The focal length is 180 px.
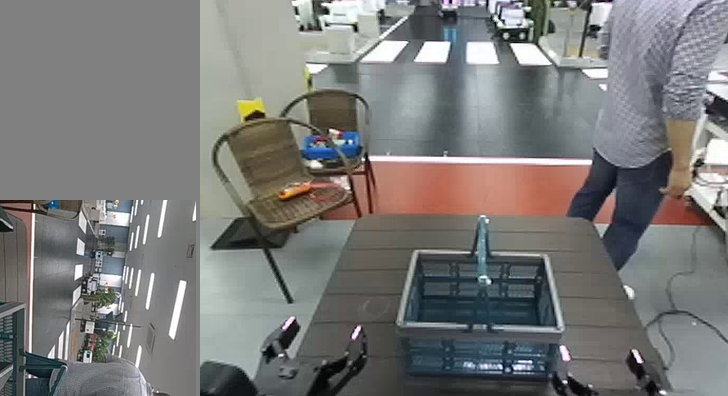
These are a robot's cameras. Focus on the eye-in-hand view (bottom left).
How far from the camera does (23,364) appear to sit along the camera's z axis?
1.493 feet

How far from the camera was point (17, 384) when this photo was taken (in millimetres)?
464

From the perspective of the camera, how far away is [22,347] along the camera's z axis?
44.4 cm

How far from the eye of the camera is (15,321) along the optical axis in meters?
0.435
